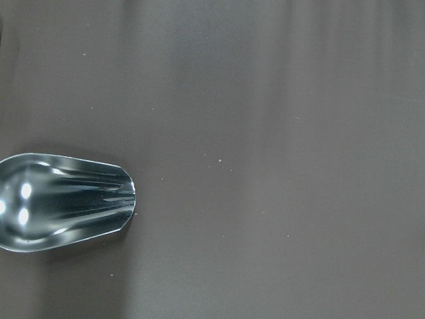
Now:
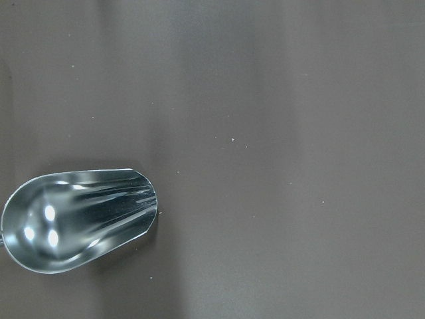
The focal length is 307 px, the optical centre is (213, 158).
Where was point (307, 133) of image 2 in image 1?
[287, 170]
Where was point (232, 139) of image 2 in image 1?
[219, 160]
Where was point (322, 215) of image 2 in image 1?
[285, 248]
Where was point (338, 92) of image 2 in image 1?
[322, 140]
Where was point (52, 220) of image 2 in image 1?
[26, 198]
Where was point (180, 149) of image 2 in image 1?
[169, 158]
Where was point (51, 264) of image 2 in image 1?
[16, 241]
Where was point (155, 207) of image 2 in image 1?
[132, 208]
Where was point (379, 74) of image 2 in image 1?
[360, 133]
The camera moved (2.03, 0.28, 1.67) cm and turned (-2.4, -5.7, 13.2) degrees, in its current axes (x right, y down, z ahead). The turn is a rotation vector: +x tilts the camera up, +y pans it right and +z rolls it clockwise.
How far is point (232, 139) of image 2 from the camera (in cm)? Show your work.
In image 1: (219, 160)
Lens distortion: small
With the camera's turn undone = (219, 160) rotated by (2.4, 5.7, -13.2) degrees = (248, 142)
Disparity in x = 248 - 232 = 16 px
Pixels from centre = 248 - 213 = 35 px
Depth = (focal length * move right - pixels from centre * move ahead) / disparity = (307 * 2.03 - 35 * 1.67) / 16 = (623.21 - 58.45) / 16 = 564.76 / 16 = 35.3 cm
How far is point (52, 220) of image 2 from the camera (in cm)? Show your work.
In image 1: (26, 198)
Lens distortion: small
With the camera's turn undone = (26, 198) rotated by (2.4, 5.7, -13.2) degrees = (78, 219)
Disparity in x = 78 - 52 = 26 px
Pixels from centre = 78 - 213 = -135 px
Depth = (focal length * move right - pixels from centre * move ahead) / disparity = (307 * 2.03 - (-135) * 1.67) / 26 = (623.21 - (-225.45)) / 26 = 848.66 / 26 = 32.6 cm
